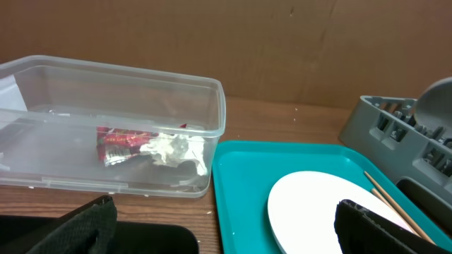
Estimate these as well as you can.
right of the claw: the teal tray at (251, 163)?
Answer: yes
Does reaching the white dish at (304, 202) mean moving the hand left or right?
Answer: right
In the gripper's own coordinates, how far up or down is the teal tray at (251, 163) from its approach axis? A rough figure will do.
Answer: down 15 cm
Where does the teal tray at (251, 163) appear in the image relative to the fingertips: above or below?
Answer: above
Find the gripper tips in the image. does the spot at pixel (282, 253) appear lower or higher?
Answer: lower
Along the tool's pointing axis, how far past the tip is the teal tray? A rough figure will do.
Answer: 25 cm
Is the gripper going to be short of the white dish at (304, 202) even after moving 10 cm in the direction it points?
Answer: yes
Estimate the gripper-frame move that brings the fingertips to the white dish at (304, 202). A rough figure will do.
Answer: right 11 cm, down 16 cm, forward 17 cm
